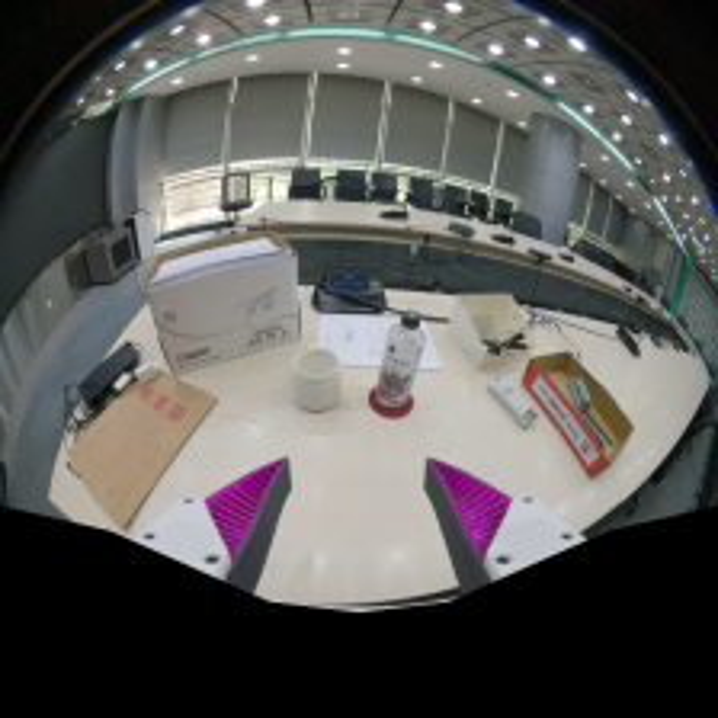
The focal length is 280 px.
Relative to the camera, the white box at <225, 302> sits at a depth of 494 millimeters.
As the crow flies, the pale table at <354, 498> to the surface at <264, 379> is 303 millimeters.
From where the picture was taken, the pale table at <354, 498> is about 387 millimeters away.
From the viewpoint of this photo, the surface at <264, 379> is 555 millimeters away.
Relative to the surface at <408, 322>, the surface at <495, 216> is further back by 4727 millimeters.
